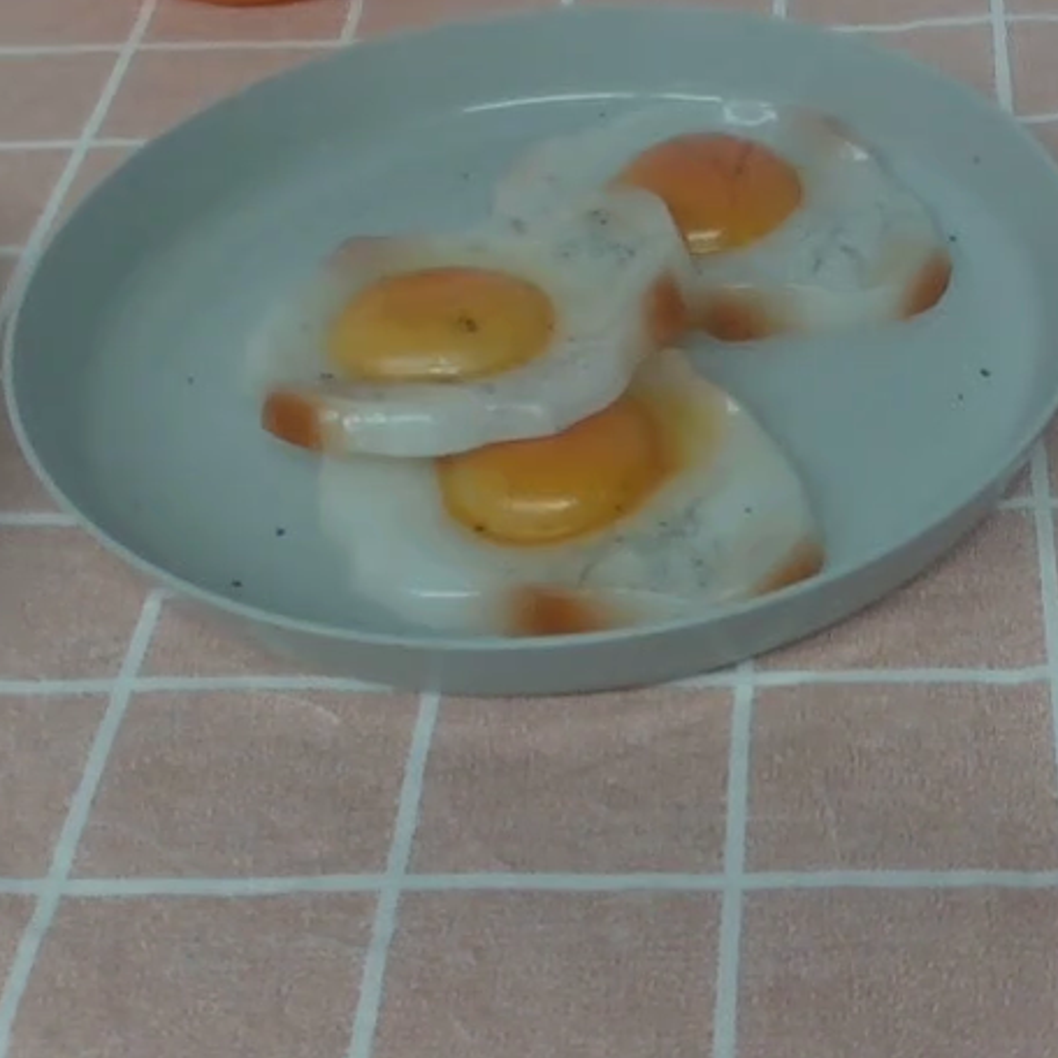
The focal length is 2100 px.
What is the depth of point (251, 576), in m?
0.334
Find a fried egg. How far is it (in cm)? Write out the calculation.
Pixel: (606, 525)
Edge pixels: (359, 586), (781, 451)
Span in pixels = sqrt((781 - 359)^2 + (586 - 451)^2) = 443 px
True span: about 7.1 cm
Distance from the camera = focal length * true span / span in pixels = 2100 * 7.1 / 443 = 33.7 cm
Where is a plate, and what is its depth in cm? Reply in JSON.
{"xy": [349, 147], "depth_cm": 41.8}
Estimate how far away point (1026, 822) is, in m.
0.295
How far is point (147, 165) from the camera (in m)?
0.389
